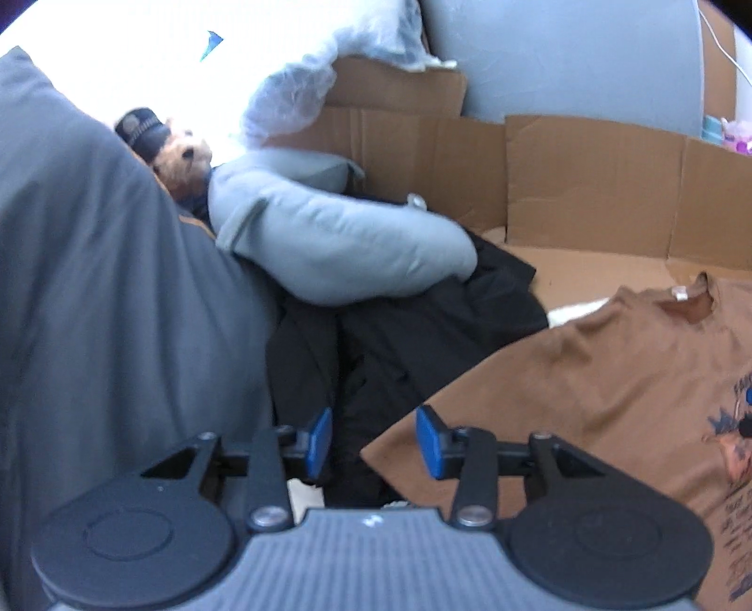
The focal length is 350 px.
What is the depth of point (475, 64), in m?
0.356
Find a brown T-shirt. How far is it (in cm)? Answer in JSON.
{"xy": [643, 382], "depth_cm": 28.7}
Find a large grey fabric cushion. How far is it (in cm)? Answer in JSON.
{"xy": [134, 332], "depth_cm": 19.6}
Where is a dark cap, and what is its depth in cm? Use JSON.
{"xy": [139, 128], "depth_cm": 26.6}
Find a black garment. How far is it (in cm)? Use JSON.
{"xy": [372, 359], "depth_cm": 29.4}
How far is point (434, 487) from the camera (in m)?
0.225
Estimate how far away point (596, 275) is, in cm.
44.7
